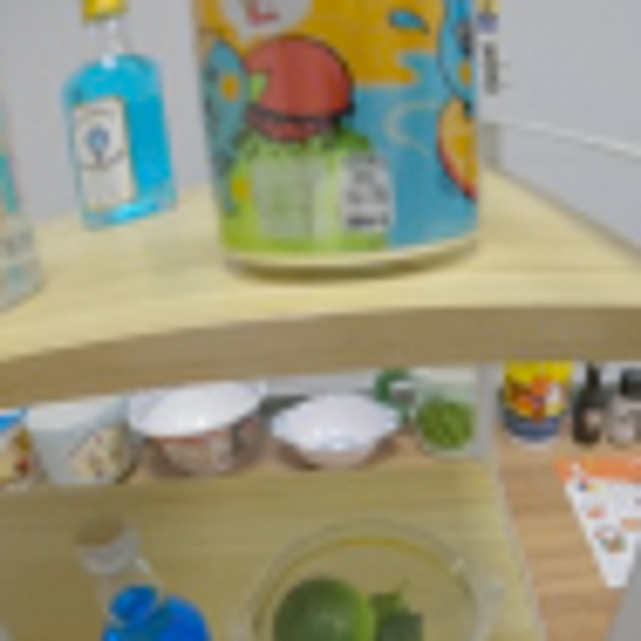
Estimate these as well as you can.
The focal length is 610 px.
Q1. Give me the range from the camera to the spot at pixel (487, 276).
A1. roughly 4.2in

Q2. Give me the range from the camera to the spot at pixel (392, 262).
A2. roughly 4.4in

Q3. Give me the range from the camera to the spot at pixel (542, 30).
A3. roughly 64.8in

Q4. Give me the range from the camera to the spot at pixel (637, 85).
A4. roughly 65.9in

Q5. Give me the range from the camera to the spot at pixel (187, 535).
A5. roughly 11.7in

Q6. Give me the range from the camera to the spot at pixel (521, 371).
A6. roughly 22.6in

